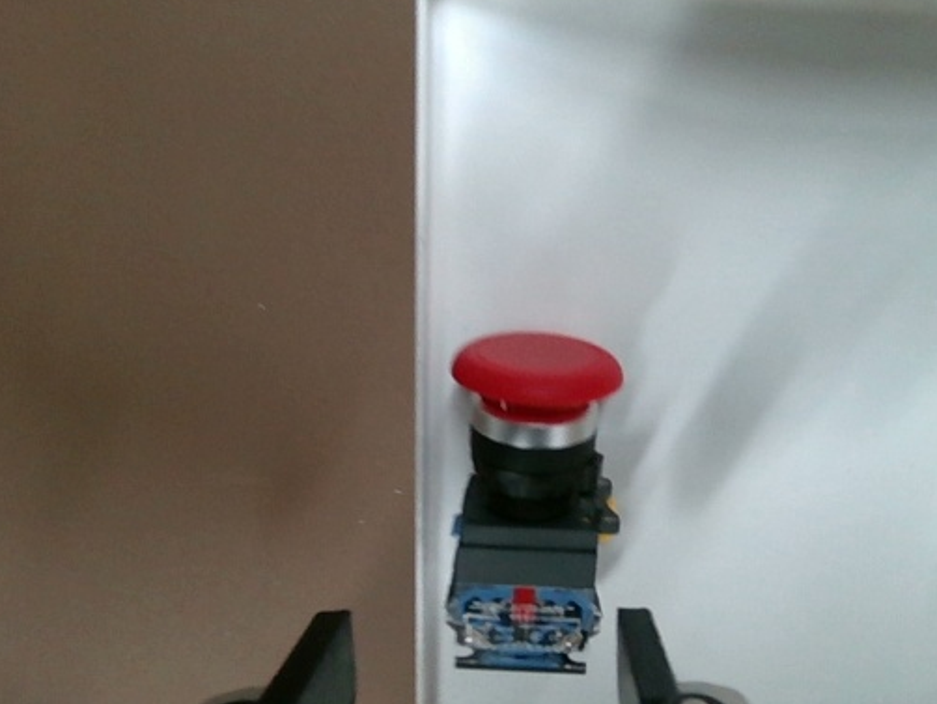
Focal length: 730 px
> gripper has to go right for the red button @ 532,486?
Yes
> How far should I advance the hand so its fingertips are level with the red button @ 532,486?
About 0.063 m, forward only.
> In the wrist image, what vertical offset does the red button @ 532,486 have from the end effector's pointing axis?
Go 0.019 m up.
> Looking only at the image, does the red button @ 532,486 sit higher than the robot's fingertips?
Yes.
